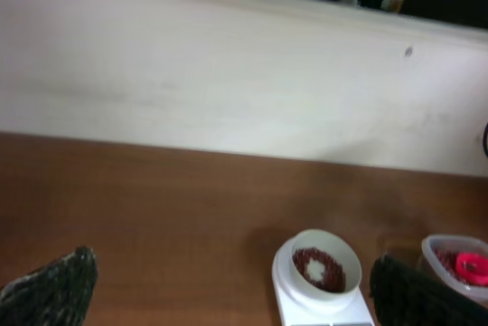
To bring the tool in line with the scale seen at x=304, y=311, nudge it right.
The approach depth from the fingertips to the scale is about 24.1 cm.
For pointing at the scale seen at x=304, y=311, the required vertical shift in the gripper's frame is down.
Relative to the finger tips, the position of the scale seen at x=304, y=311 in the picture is lower.
